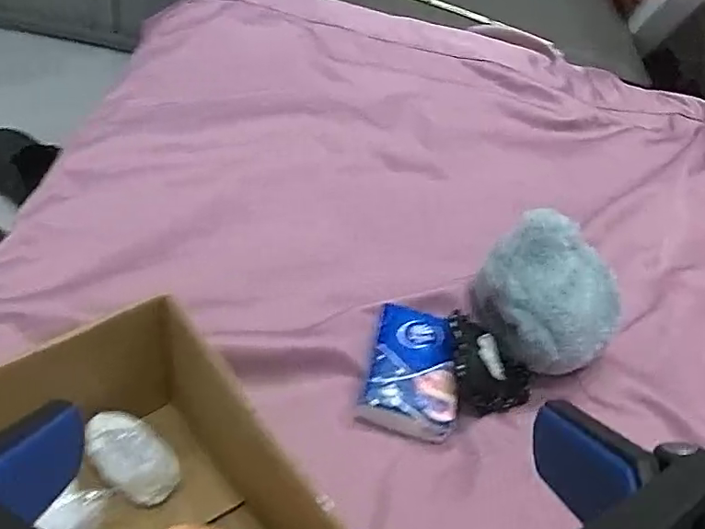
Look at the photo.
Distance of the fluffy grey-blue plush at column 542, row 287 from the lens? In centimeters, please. 36 centimeters
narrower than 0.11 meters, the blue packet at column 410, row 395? Yes
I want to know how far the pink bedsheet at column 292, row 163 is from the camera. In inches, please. 19 inches
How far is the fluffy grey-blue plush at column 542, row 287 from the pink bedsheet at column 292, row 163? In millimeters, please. 209 millimeters
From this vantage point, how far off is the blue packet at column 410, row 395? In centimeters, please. 36 centimeters
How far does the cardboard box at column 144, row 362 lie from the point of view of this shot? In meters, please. 0.33 meters
